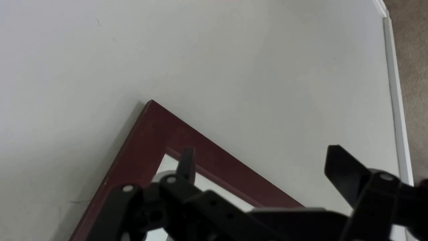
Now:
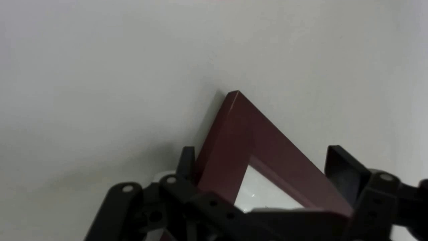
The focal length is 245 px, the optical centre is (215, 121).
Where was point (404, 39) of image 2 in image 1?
[341, 67]
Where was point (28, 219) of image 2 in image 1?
[22, 181]
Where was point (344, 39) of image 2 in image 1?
[275, 69]
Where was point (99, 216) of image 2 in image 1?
on the gripper
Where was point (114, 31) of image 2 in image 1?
[82, 70]
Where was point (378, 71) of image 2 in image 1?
[312, 92]
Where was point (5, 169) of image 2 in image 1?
[10, 150]
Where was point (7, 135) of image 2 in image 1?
[12, 129]
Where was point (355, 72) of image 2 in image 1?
[288, 94]
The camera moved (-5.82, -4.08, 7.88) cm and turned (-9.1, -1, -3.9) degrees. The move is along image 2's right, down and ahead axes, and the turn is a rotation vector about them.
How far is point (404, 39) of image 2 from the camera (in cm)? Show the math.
In image 1: (341, 67)
Lens distortion: small
Corrected for the turn = (341, 67) rotated by (9.1, 1, 3.9) degrees = (358, 33)
Shift in x = 358 - 404 = -46 px
Pixels from centre = 358 - 215 = 143 px
Depth = (focal length * move right - pixels from centre * move ahead) / shift = (245 * (-5.82) - 143 * 7.88) / (-46) = (-1425.9 - 1126.84) / (-46) = -2552.74 / (-46) = 55.5 cm
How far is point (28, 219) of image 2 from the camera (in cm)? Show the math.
In image 1: (22, 181)
Lens distortion: small
Corrected for the turn = (22, 181) rotated by (9.1, 1, 3.9) degrees = (31, 128)
Shift in y = 128 - 219 = -91 px
Pixels from centre = 128 - 121 = 7 px
Depth = (focal length * move down - pixels from centre * move ahead) / shift = (245 * (-4.08) - 7 * 7.88) / (-91) = (-999.6 - 55.16) / (-91) = -1054.76 / (-91) = 11.6 cm
